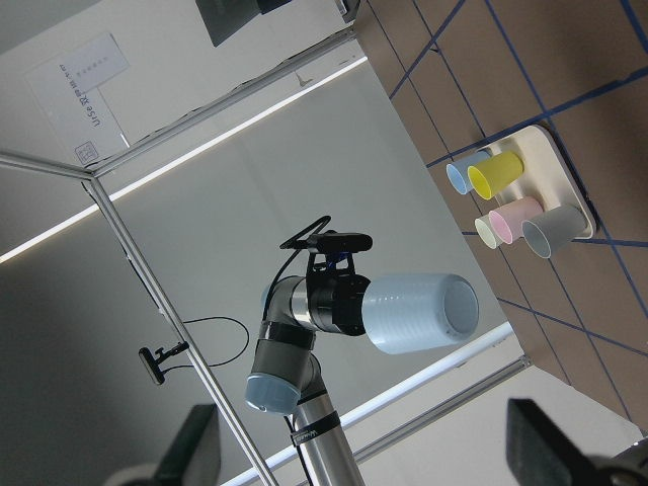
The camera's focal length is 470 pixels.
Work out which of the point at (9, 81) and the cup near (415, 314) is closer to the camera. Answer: the cup near (415, 314)
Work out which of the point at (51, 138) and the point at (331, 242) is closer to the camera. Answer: the point at (331, 242)
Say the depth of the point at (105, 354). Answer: about 2.49 m
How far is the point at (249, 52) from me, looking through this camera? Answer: about 2.55 m
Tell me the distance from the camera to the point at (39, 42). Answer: about 2.49 m
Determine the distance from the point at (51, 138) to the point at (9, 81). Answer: about 0.37 m
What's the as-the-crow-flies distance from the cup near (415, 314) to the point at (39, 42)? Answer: about 2.82 m
